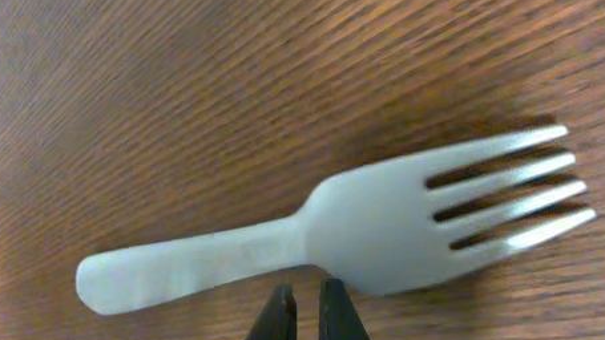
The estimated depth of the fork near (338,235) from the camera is 0.094 meters.
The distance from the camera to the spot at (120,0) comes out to 0.122 meters.
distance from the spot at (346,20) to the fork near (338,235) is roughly 0.046 meters
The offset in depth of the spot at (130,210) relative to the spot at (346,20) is 0.055 meters.
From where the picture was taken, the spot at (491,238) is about 0.084 meters away.
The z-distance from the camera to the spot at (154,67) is 0.122 meters.
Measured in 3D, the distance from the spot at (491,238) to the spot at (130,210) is 0.111 meters.
